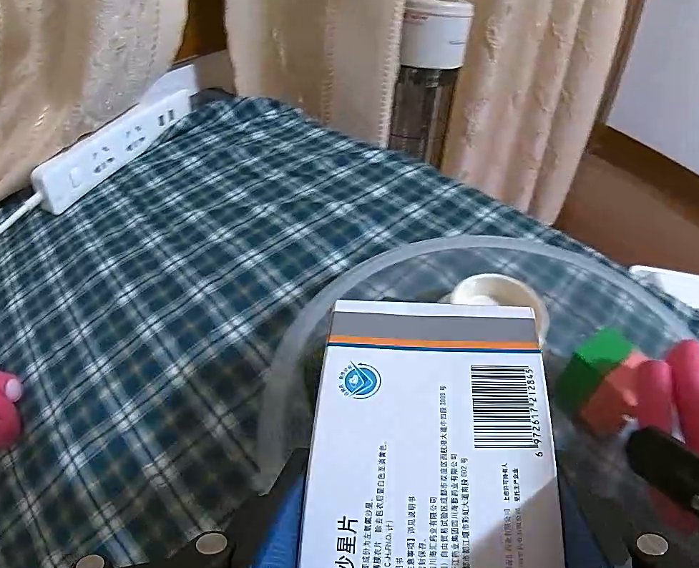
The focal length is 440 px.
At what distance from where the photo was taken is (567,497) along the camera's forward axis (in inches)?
3.24

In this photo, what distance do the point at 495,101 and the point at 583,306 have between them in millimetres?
843

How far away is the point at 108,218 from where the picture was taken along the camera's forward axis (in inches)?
12.65

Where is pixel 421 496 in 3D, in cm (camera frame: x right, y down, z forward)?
(1.6, 4.9, 9.3)

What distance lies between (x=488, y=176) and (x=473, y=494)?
1166 millimetres

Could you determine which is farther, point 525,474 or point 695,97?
point 695,97

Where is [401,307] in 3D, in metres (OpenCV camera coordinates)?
(0.016, 0.007, 0.132)

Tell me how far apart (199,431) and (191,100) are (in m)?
0.447

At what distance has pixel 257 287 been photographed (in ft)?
0.840

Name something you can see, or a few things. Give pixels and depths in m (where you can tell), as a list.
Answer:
- white medicine box (436, 486): 0.094 m
- plaid cloth (143, 300): 0.251 m
- clear round tray (286, 372)
- white power strip (107, 161): 0.365 m

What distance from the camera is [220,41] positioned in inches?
19.25

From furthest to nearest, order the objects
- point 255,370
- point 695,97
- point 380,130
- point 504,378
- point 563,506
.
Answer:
1. point 695,97
2. point 380,130
3. point 255,370
4. point 504,378
5. point 563,506

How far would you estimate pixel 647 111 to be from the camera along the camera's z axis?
73.10 inches

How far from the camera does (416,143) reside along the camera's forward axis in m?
0.659

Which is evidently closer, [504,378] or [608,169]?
[504,378]

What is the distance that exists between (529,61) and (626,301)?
0.938 meters

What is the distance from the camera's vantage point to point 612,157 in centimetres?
211.9

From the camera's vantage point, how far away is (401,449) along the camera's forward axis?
0.101m
